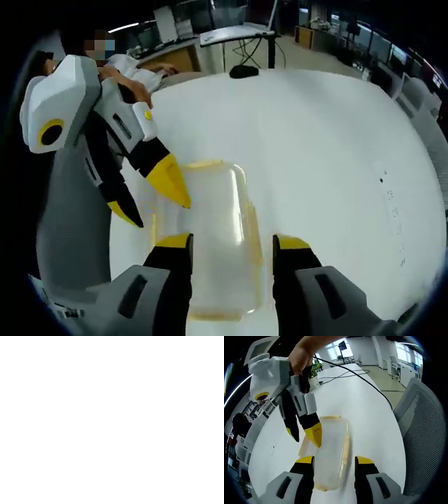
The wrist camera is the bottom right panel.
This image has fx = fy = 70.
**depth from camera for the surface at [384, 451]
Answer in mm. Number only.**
162

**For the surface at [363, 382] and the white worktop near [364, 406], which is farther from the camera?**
surface at [363, 382]

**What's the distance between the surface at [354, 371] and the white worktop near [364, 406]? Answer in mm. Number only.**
685

